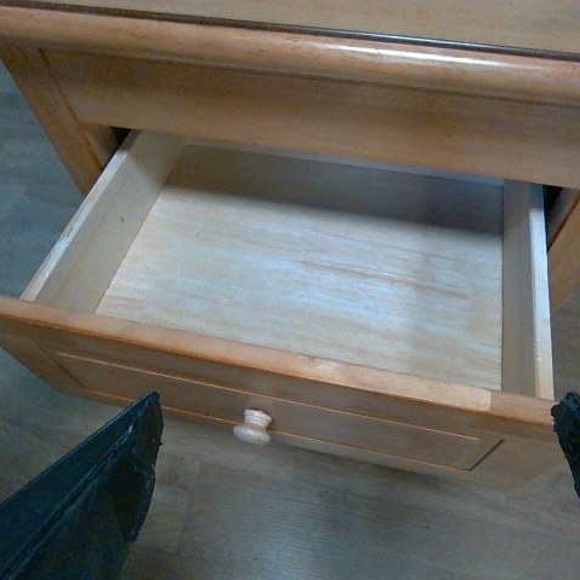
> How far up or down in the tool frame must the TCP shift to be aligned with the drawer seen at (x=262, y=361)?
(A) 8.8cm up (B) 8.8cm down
(B) 8.8cm down
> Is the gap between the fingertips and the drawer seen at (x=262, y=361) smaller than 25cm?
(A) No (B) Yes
(B) Yes
